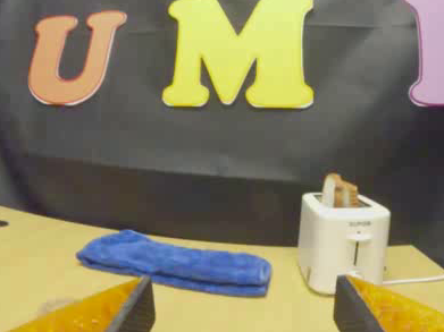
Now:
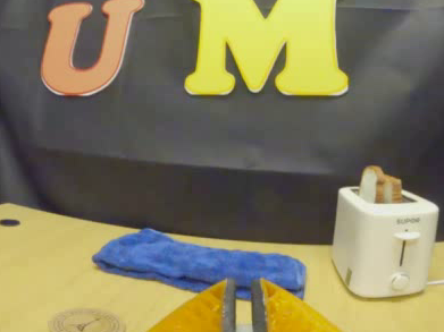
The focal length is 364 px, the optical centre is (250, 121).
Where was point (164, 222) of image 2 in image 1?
[142, 224]
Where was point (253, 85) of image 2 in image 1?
[225, 98]
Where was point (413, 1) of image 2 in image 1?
[378, 19]
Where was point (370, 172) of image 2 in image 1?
[331, 179]
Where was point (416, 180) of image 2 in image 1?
[375, 187]
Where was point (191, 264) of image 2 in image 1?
[165, 261]
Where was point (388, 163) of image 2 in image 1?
[347, 171]
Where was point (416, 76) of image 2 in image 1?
[377, 90]
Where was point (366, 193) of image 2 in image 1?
[326, 198]
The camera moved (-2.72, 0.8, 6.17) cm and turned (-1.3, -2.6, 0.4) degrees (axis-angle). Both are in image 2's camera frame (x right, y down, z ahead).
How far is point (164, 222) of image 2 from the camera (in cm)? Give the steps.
Match in image 1: (142, 224)
Lens distortion: too large to triangulate
Depth by eye ≈ 78.8 cm
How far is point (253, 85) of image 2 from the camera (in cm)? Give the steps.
Match in image 1: (225, 98)
Lens distortion: too large to triangulate
Depth by eye ≈ 78.0 cm
